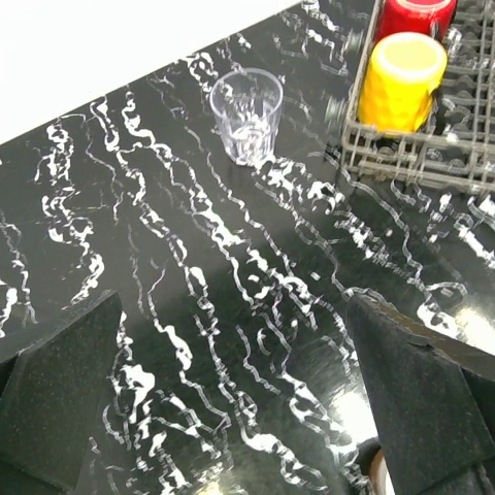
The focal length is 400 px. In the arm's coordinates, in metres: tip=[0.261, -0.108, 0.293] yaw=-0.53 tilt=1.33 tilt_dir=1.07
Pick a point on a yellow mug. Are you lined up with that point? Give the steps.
Yellow mug: pixel (407, 62)
Spot straight below the gripper: (263, 397)
Error right in the picture ~ 0.170 m
Error up in the picture ~ 0.341 m
Picture right, in the arm's axes = (cos(yaw), sin(yaw)) = (cos(-0.53), sin(-0.53)) = (0.863, -0.506)
Picture up, in the arm's axes = (-sin(yaw), cos(yaw)) = (0.506, 0.863)
Move = error right * picture right + error up * picture up = 0.170 * (0.863, -0.506) + 0.341 * (0.506, 0.863) = (0.319, 0.208) m
New position = tip + move = (0.261, -0.108) + (0.319, 0.208) = (0.580, 0.100) m
Distance to move = sqrt(0.319**2 + 0.208**2) = 0.381 m
Lined up (within 0.02 m)? 0.381 >= 0.02, so no
